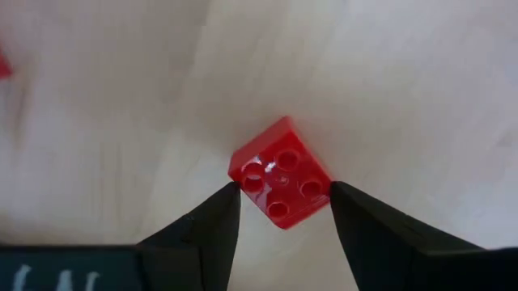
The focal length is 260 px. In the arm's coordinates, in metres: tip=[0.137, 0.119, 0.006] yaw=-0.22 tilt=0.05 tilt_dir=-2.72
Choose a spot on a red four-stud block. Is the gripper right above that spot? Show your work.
Red four-stud block: at (281, 183)
Going straight down, the gripper lands at: (285, 192)
Error right in the image: about -0.003 m
Error up in the image: about 0.008 m
Image right, in the arm's axes = (cos(yaw), sin(yaw)) = (cos(-0.22), sin(-0.22)) = (0.976, -0.218)
Image up, in the arm's axes = (-sin(yaw), cos(yaw)) = (0.218, 0.976)
Move = error right * image right + error up * image up = -0.003 * (0.976, -0.218) + 0.008 * (0.218, 0.976) = (-0.001, 0.008) m
New position = tip + move = (0.137, 0.119) + (-0.001, 0.008) = (0.136, 0.127) m
Length of the move = sqrt((-0.001)^2 + 0.008^2) = 0.008 m
Lined up (within 0.02 m)? 0.008 < 0.02, so yes
